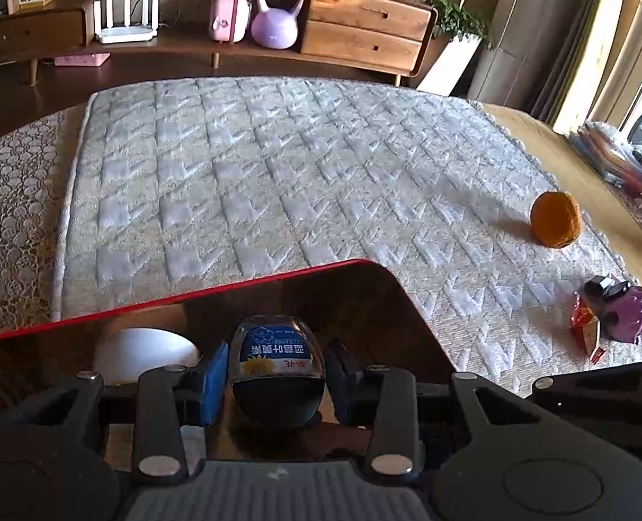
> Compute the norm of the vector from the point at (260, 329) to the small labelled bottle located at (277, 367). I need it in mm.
21 millimeters.
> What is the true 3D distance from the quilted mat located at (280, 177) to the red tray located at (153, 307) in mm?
189 millimeters.
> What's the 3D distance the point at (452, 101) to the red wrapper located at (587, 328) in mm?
387 millimeters.
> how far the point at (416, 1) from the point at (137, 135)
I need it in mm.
1533 millimeters.
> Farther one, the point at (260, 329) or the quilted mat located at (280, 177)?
The quilted mat located at (280, 177).
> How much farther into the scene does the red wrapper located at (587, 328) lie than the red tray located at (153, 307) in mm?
117 millimeters.
